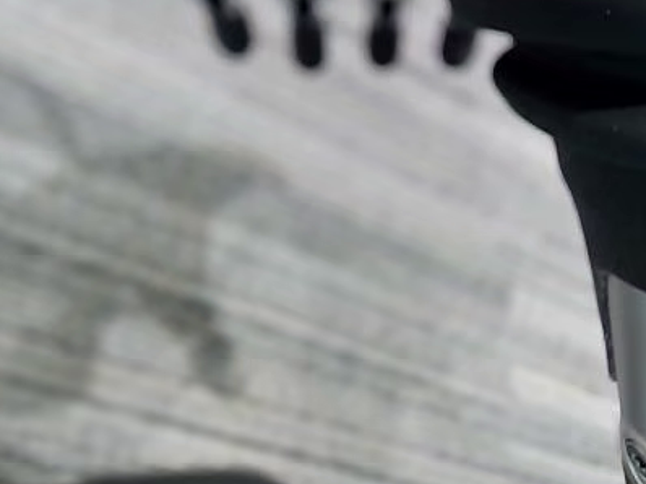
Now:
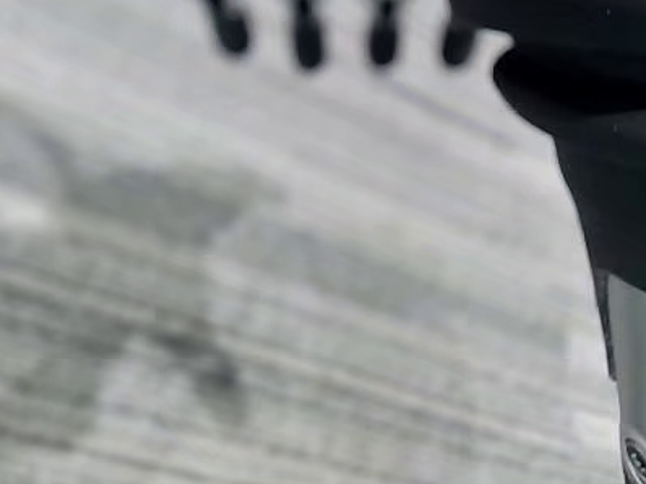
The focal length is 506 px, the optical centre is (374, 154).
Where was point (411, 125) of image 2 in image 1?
[365, 73]
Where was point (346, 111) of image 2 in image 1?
hidden
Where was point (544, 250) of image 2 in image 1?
[495, 208]
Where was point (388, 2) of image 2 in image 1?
on the gripper
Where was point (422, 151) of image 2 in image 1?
[375, 100]
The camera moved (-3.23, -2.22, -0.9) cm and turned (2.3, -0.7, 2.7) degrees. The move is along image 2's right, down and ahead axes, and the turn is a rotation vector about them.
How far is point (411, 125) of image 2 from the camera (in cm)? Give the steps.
Same point in image 1: (365, 73)
Lens distortion: small
Corrected for the turn = (365, 73) rotated by (-2.3, 0.7, -2.7) degrees = (368, 94)
Shift in x = 368 - 411 = -43 px
Pixels from centre = 368 - 374 = -6 px
Depth = (focal length * move right - pixels from centre * move ahead) / shift = (506 * (-3.23) - (-6) * (-0.9)) / (-43) = (-1634.38 - 5.4) / (-43) = -1639.78 / (-43) = 38.1 cm
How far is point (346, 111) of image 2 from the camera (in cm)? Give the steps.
Same point in image 1: hidden, so can't triangulate
Depth ~ 35.5 cm
